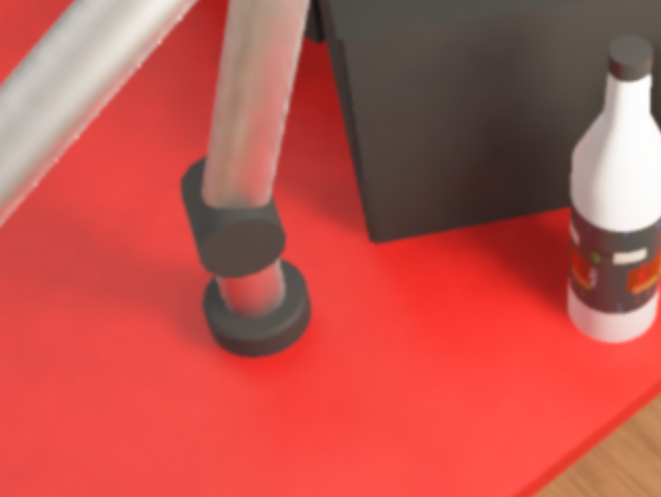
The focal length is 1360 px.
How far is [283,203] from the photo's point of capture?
1266mm

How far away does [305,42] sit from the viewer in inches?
54.98

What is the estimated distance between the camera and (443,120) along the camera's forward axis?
43.74 inches

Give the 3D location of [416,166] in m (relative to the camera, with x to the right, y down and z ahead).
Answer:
(0.073, -0.070, 1.149)

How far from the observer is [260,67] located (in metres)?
0.938

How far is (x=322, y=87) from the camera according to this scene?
1.354m

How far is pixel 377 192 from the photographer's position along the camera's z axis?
1.168 m

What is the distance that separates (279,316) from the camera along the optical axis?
1143 millimetres

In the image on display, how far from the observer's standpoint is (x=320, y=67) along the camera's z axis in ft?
4.501

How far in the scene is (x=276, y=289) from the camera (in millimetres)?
1135
